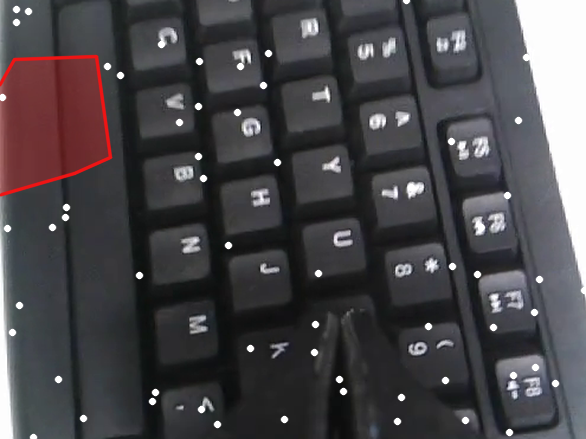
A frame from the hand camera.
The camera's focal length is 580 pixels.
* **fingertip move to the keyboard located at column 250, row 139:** left 2.1 cm, up 4.1 cm, forward 4.6 cm
